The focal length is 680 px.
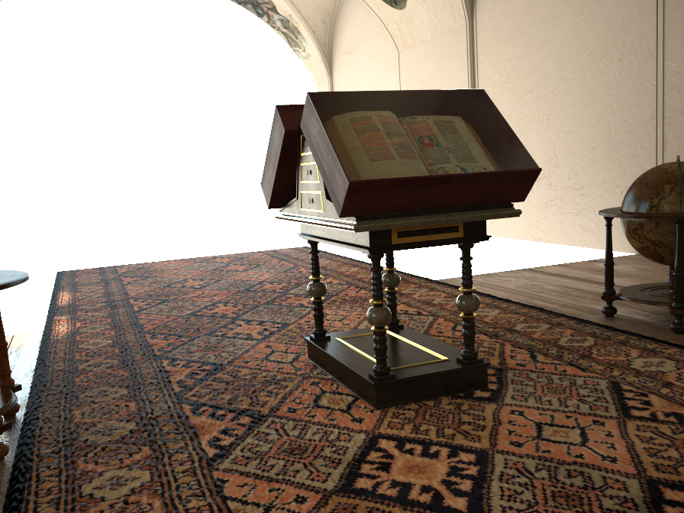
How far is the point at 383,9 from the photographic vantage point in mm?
15790

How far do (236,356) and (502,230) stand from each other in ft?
28.3

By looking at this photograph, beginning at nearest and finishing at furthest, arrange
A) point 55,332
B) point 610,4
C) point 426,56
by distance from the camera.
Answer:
point 55,332 → point 610,4 → point 426,56

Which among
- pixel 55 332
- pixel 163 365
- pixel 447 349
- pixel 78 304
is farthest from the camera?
pixel 78 304

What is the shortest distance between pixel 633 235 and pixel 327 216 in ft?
10.1

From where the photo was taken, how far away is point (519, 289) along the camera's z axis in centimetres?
781

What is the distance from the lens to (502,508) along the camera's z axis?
2.88 metres

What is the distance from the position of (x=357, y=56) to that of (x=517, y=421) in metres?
16.2

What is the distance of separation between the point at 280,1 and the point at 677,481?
726 inches

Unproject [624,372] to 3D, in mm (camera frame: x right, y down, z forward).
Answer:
(1903, 783, 4557)

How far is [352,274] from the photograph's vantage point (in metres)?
9.54

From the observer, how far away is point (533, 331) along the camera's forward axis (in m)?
5.79

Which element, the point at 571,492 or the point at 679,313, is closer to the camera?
the point at 571,492

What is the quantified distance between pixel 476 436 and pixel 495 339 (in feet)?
6.83

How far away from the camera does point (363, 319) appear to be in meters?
6.65

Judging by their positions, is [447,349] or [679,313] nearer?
[447,349]

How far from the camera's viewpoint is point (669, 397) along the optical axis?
13.3ft

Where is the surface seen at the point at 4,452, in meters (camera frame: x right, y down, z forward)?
(-1.88, 1.09, 3.75)

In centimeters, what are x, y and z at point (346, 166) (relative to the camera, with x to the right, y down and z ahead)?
(2, -50, 371)

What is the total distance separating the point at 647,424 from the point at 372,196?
195 cm

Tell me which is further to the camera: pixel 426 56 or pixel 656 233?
pixel 426 56

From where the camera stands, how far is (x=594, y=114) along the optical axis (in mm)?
10538

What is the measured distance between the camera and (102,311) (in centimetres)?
785
